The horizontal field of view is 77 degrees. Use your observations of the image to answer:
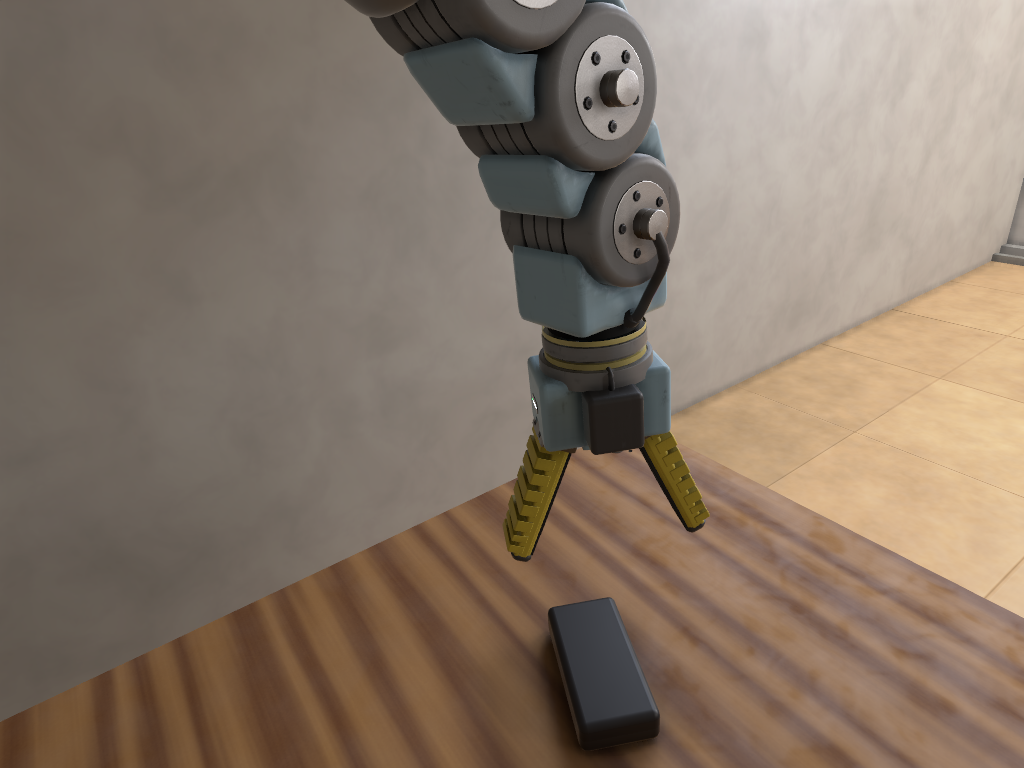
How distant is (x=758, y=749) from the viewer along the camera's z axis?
0.454m

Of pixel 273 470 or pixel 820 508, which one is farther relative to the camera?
pixel 820 508

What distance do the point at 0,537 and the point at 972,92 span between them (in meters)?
3.913

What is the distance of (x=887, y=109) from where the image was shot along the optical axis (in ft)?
8.518

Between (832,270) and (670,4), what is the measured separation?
1.448m

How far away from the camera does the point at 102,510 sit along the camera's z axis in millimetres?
1371

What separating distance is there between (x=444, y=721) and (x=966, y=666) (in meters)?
0.408

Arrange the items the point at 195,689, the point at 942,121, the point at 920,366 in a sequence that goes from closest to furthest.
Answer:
the point at 195,689, the point at 920,366, the point at 942,121

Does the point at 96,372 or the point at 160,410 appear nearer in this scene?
the point at 96,372

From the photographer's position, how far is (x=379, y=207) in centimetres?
150.6

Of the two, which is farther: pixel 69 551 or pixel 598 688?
pixel 69 551

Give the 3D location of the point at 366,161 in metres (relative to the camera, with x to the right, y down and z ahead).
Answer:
(-0.329, -0.503, 1.454)

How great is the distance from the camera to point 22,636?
4.463 feet

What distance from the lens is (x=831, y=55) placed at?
228.2 centimetres

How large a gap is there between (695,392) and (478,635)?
2045 millimetres

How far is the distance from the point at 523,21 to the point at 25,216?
1.245m

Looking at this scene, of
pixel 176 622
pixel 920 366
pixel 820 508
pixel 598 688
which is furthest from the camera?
pixel 920 366

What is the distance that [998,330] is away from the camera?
2.868 metres

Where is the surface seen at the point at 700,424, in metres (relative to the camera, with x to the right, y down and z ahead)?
(0.690, 0.148, 2.352)

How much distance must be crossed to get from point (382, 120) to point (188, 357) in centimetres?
67.2

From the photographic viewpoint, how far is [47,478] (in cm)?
129.1

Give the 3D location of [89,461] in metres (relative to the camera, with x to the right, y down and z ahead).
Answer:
(-0.871, 0.160, 1.325)

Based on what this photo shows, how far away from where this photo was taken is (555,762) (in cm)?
45.8
